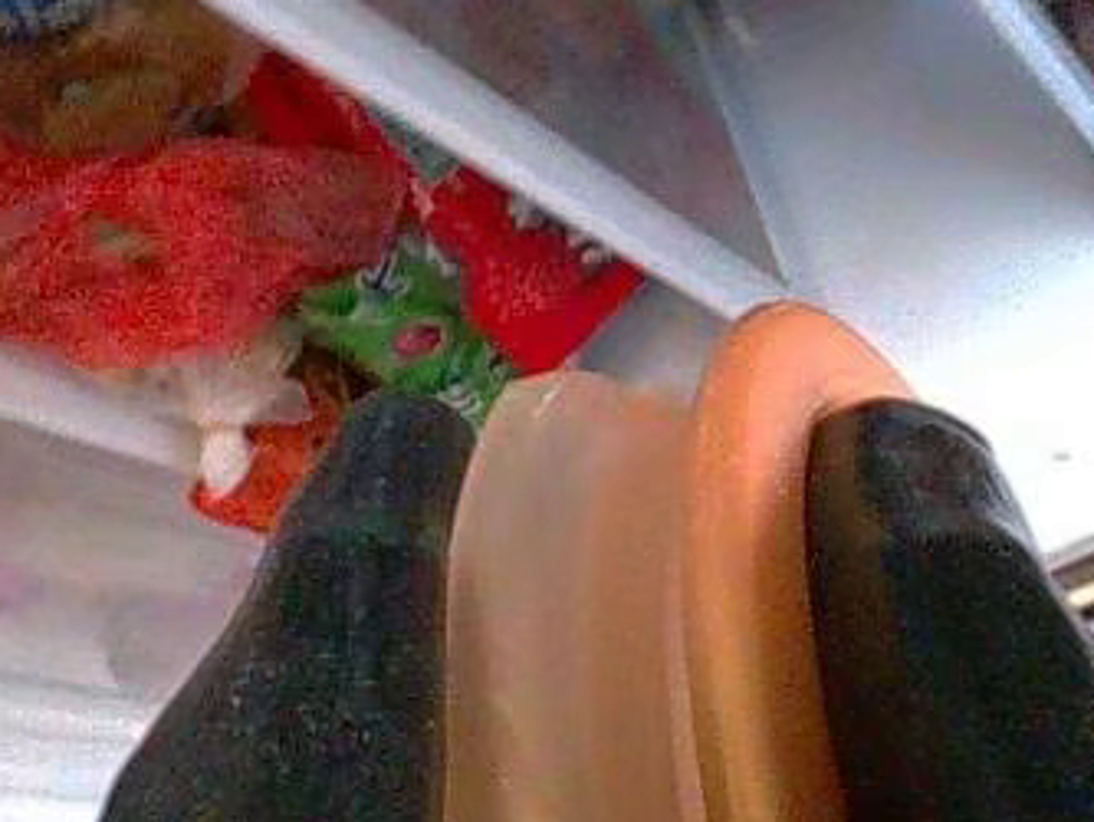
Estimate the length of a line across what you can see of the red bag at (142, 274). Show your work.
Real span ≈ 8.4 cm
Opposite edges: (138, 365), (148, 152)
Apparent span = √((148 - 138)² + (365 - 152)²) = 213 px
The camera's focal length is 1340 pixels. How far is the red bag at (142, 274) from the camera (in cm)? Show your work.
Distance from the camera = focal length · real span / apparent span = 1340 · 8.4 / 213 = 52.8 cm
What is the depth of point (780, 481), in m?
0.089
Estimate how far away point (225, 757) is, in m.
0.063
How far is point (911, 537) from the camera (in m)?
0.075
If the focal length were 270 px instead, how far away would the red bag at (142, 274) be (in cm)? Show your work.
Distance from the camera = focal length · real span / apparent span = 270 · 8.4 / 213 = 10.6 cm
